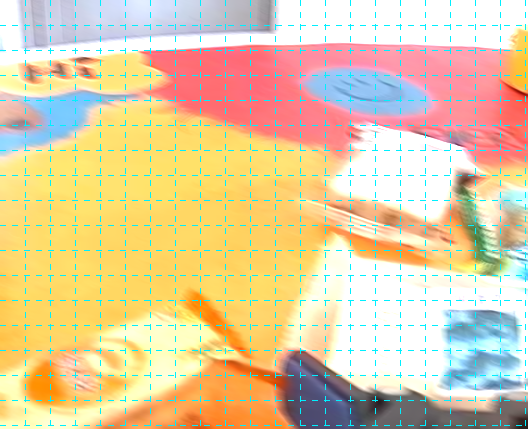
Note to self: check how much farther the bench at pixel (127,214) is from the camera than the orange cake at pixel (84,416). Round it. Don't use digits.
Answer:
Twelve centimetres
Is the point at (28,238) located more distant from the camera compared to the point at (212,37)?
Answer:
No
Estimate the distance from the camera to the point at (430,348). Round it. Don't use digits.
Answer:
Sixteen centimetres
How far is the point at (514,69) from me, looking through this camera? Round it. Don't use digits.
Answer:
Forty-four centimetres
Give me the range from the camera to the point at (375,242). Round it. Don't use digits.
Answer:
Twenty-four centimetres
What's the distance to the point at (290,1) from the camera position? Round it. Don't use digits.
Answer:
One hundred eighty centimetres
